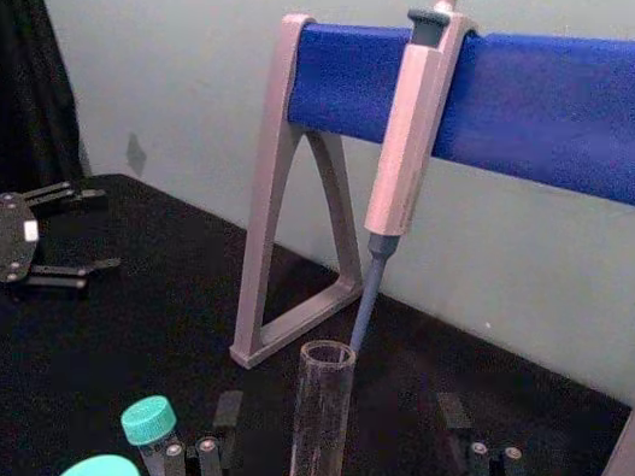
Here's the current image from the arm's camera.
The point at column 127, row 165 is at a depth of 855 millimetres.
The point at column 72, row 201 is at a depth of 381 millimetres.
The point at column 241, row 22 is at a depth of 526 millimetres.
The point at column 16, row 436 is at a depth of 346 millimetres.
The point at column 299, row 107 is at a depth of 340 millimetres.
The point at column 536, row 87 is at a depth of 234 millimetres.
